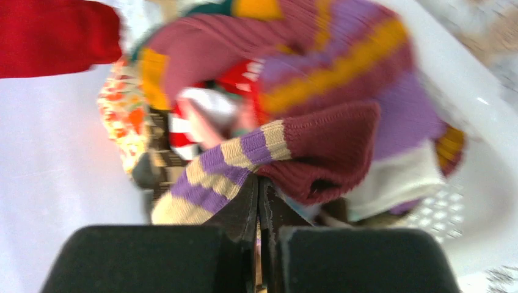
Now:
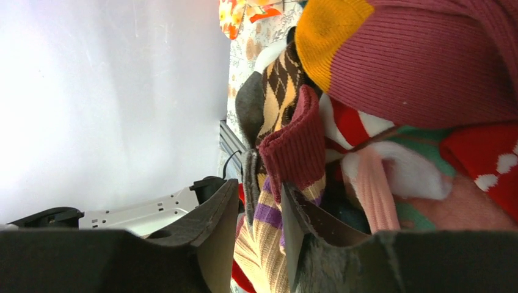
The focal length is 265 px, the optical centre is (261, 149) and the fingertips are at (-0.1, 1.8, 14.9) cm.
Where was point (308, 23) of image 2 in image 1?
[149, 81]
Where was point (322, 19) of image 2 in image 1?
[154, 75]
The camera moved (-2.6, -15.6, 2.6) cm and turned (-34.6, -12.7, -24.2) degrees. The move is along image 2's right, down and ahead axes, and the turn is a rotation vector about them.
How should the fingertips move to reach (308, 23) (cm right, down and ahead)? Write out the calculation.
Same point in image 1: (149, 81)
Lens distortion: small
Without the rotation = (149, 81) rotated by (34.6, 12.7, 24.2) degrees = (271, -191)
Shift in y = -191 - 23 = -214 px
Pixels from centre = -191 - 149 = -340 px
Depth = (focal length * move down - pixels from centre * move ahead) / shift = (265 * (-15.6) - (-340) * 2.6) / (-214) = (-4134 - (-884)) / (-214) = -3250 / (-214) = 15.2 cm
Right of the camera = (x - centre x) * depth / focal length = (308 - 261) * 15.2 / 265 = 2.7 cm
Down from the camera = (y - centre y) * depth / focal length = (23 - 149) * 15.2 / 265 = -7.2 cm
Offset = (right, down, depth) - fingertips = (2.7, -7.2, 15.2) - (-0.1, 1.8, 14.9) = (2.8, -9.0, 0.3) cm
Would closing now pinch that exact spot? no
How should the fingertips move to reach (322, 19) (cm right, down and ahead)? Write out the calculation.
Same point in image 1: (154, 75)
Lens distortion: small
Without the rotation = (154, 75) rotated by (34.6, 12.7, 24.2) degrees = (281, -202)
Shift in y = -202 - 19 = -221 px
Pixels from centre = -202 - 149 = -351 px
Depth = (focal length * move down - pixels from centre * move ahead) / shift = (265 * (-15.6) - (-351) * 2.6) / (-221) = (-4134 - (-912.6)) / (-221) = -3221.4 / (-221) = 14.6 cm
Right of the camera = (x - centre x) * depth / focal length = (322 - 261) * 14.6 / 265 = 3.4 cm
Down from the camera = (y - centre y) * depth / focal length = (19 - 149) * 14.6 / 265 = -7.2 cm
Offset = (right, down, depth) - fingertips = (3.4, -7.2, 14.6) - (-0.1, 1.8, 14.9) = (3.5, -9.0, -0.3) cm
Would closing now pinch that exact spot? no
